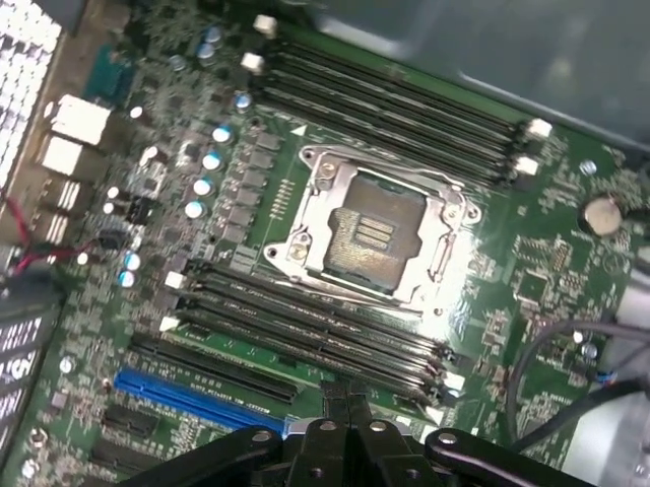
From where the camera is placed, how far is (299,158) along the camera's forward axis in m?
0.214

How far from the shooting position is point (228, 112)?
8.38 inches

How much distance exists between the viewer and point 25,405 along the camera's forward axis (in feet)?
0.687

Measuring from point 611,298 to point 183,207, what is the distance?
0.241 metres

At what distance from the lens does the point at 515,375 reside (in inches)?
8.20

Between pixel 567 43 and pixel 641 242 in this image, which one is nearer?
pixel 567 43

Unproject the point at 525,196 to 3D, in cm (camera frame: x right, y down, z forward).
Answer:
(11.0, -2.8, 21.8)

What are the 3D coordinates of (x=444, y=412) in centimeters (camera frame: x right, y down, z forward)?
(6.4, 8.7, 21.1)

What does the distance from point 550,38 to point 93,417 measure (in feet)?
0.926

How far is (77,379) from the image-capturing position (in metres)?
0.212

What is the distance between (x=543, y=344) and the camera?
8.44 inches

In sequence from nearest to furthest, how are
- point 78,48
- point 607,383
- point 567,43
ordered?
point 567,43 → point 78,48 → point 607,383

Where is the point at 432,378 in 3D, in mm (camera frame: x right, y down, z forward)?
(57, 70, 212)

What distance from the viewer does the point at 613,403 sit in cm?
22.8

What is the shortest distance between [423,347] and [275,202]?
111 millimetres

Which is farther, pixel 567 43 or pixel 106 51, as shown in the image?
pixel 106 51

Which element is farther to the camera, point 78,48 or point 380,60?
point 380,60

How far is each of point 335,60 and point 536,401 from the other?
0.214m

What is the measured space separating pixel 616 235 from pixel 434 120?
0.121 meters

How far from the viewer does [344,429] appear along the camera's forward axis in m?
0.105

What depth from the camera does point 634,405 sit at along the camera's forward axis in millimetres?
229

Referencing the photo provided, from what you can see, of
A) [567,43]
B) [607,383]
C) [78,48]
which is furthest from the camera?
[607,383]

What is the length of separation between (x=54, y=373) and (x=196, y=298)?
0.088 meters
